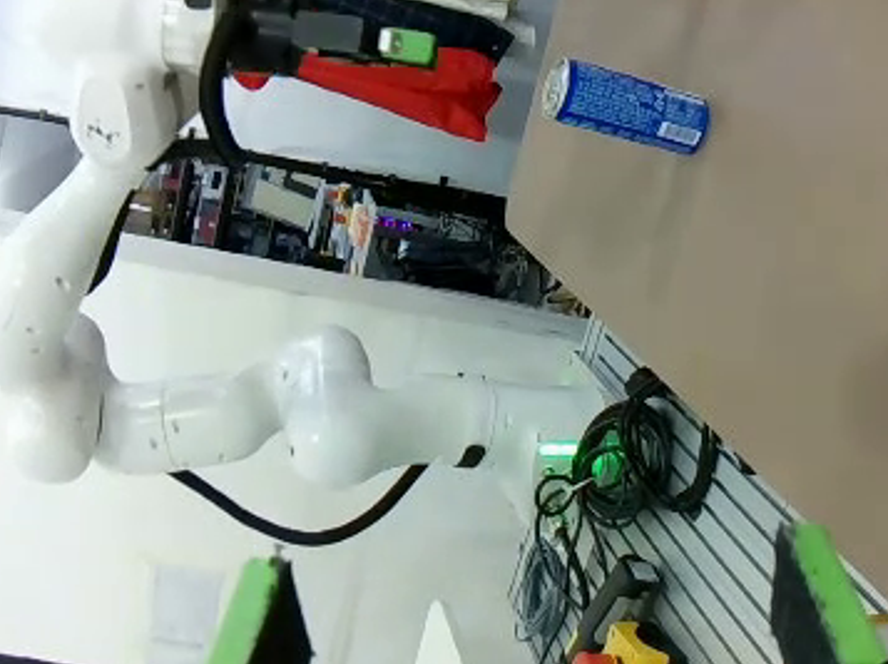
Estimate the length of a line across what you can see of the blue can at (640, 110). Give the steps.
Real size ~ 13.9 cm
Edges: (546, 85), (707, 128)
Size in the image = sqrt((707 - 546)**2 + (128 - 85)**2) = 167 px
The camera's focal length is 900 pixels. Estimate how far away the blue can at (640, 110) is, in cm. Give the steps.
Distance from the camera = focal length * real size / size in the image = 900 * 13.9 / 167 = 74.9 cm
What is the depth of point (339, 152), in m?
2.800
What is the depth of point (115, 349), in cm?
194.2
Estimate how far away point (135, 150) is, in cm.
68.4
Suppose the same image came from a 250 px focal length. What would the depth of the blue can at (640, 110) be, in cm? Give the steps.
Distance from the camera = focal length * real size / size in the image = 250 * 13.9 / 167 = 20.8 cm
